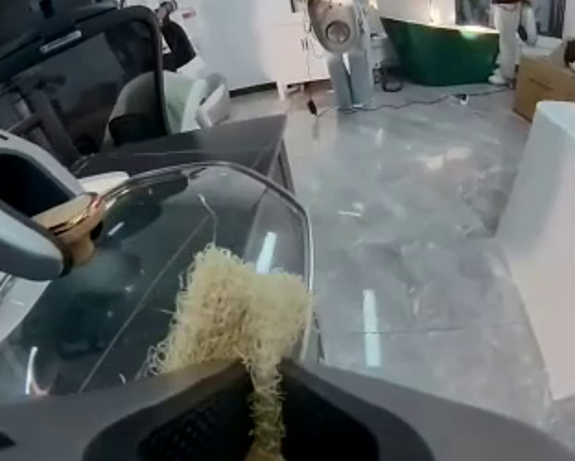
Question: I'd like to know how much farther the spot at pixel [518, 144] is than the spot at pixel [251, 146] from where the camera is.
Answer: 45.7 inches

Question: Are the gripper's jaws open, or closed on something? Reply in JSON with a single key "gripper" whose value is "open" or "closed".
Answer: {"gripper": "closed"}

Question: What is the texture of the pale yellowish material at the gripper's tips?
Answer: Curly, tangled strands

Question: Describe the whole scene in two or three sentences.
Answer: A gripper at the bottom of the view holds a pale, tangled bundle of strands over a clear, rimmed glass lid or dish on a dark table. Beyond the table is a bright room with a shiny grey floor, a dark mesh-backed chair, white furniture and a dark green tub. Part of a person in light trousers can be seen at the back, near a cardboard box.

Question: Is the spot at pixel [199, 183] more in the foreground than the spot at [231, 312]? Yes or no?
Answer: no

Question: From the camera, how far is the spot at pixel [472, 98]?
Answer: 81.6 inches

